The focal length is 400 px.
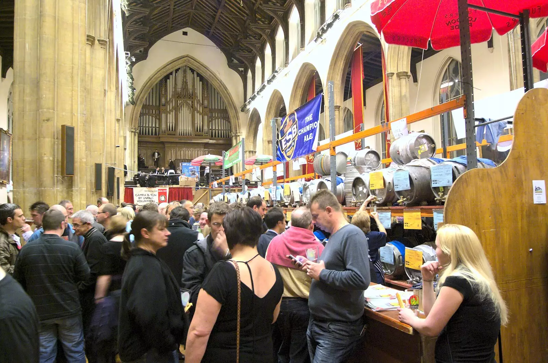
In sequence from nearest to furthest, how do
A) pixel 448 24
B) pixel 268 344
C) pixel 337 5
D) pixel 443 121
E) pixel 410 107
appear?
pixel 268 344, pixel 448 24, pixel 443 121, pixel 337 5, pixel 410 107

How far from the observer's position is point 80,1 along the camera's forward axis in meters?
6.55

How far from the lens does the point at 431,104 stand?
1550 centimetres

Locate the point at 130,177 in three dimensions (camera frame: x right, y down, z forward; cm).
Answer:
(-824, -24, 2300)

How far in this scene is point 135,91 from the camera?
23.7 meters

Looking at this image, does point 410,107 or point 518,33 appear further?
point 410,107

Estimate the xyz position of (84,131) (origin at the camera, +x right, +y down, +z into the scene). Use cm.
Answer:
(-328, -86, 692)

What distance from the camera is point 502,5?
3.29m

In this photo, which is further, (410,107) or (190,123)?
(190,123)

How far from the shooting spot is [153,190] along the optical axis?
1658 centimetres

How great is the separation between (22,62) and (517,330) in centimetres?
669

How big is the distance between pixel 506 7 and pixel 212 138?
23.4 m

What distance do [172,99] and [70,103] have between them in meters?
19.9

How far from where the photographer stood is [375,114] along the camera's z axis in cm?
1925

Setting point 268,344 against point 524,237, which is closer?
point 268,344

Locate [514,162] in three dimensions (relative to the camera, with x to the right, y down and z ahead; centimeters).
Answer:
(145, -12, 242)

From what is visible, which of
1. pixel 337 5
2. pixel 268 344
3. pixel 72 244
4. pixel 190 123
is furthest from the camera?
pixel 190 123

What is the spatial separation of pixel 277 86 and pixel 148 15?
290 inches

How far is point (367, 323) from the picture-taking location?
9.17 ft

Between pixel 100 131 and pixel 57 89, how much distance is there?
4.04 metres

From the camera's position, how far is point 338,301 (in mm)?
2279

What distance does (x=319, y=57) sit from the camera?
50.2 ft

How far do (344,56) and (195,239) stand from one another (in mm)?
12153
